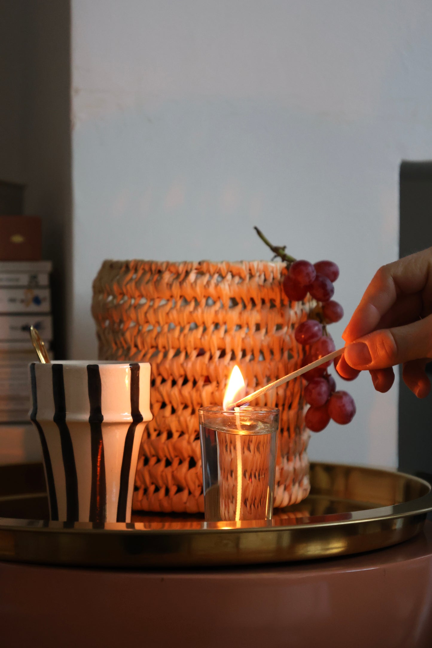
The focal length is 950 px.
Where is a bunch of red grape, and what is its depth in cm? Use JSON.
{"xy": [319, 342], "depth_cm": 70.0}
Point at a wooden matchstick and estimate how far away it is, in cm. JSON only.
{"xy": [286, 379], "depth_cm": 61.1}
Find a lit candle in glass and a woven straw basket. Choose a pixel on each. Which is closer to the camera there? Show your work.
Lit candle in glass: pixel (238, 457), depth: about 60.1 cm
Woven straw basket: pixel (203, 363), depth: about 69.3 cm
Depths: 60.1 < 69.3
Closer to the camera: lit candle in glass
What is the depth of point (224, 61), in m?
0.950
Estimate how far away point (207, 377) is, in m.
0.697
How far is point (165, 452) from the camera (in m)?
0.706
